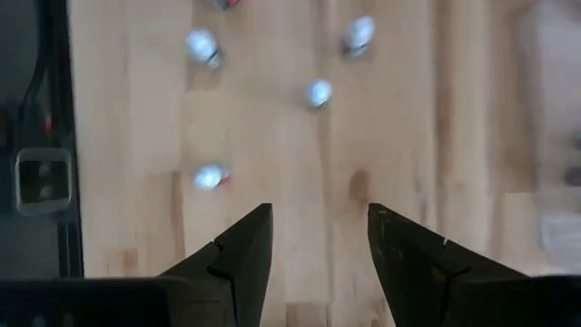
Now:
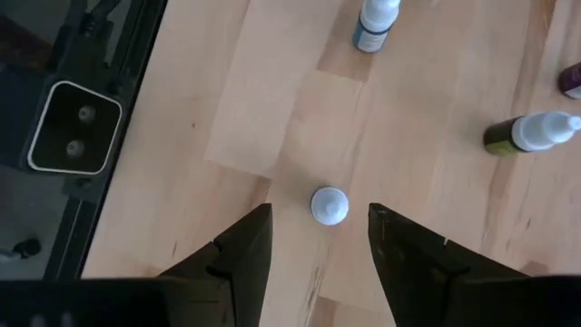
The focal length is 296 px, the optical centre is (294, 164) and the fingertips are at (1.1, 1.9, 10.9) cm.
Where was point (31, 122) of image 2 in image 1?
[11, 189]
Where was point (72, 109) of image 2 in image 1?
[34, 169]
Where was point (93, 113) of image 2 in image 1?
[47, 168]
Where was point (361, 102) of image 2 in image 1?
[221, 103]
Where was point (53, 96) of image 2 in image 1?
[19, 165]
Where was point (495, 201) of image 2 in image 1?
[323, 142]
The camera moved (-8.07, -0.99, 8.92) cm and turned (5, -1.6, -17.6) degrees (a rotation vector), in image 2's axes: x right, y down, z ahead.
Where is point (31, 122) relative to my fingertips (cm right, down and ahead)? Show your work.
In image 1: (11, 189)
Lens distortion: small
Corrected for the turn = (11, 189) rotated by (-5, 1.6, 17.6) degrees = (28, 130)
Parallax in y = 130 − 122 = 8 px, too small to triangulate
Depth by eye ≈ 12.5 cm
Right of the camera ≈ -11.3 cm
Down from the camera ≈ -1.8 cm
From the fingertips = (right, down, depth) − fingertips = (-11.3, -1.8, 12.5) − (1.1, 1.9, 10.9) = (-12.4, -3.7, 1.6) cm
Would the fingertips close on that exact spot? no
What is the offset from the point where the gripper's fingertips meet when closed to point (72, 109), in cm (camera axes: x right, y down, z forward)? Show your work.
In image 1: (34, 169)
Lens distortion: small, but there's too little parallax to triangulate reliably
Depth by eye ≈ 14.0 cm
Right of the camera ≈ -10.7 cm
Down from the camera ≈ -2.6 cm
From the fingertips = (right, down, depth) − fingertips = (-10.7, -2.6, 14.0) − (1.1, 1.9, 10.9) = (-11.8, -4.5, 3.1) cm
Would the fingertips close on that exact spot? no
